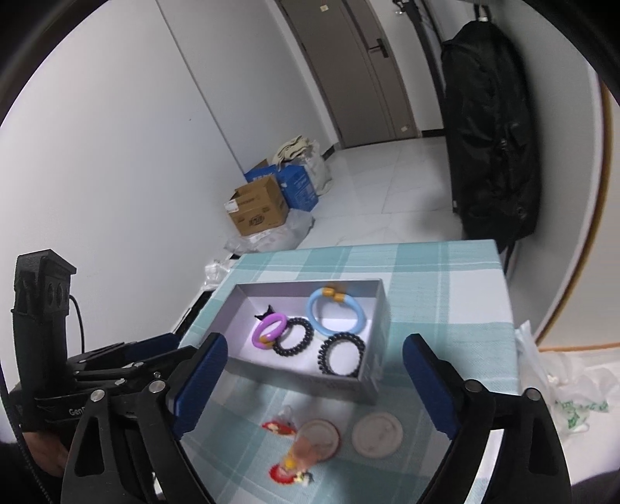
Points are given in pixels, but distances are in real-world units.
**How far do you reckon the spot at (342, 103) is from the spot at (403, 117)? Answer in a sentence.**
Taking depth into account, the spot at (342, 103) and the spot at (403, 117) are 0.62 meters apart.

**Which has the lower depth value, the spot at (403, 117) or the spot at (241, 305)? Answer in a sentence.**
Looking at the spot at (403, 117) and the spot at (241, 305), the camera sits closer to the spot at (241, 305).

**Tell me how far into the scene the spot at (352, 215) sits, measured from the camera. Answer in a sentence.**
Measured from the camera, the spot at (352, 215) is 1.26 meters away.

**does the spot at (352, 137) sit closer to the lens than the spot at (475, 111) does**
no

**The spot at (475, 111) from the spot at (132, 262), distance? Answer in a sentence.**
The direct distance between the spot at (475, 111) and the spot at (132, 262) works out to 1.16 meters.

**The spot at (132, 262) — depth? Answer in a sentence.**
Along the camera's viewing axis, the spot at (132, 262) is 0.78 meters out.

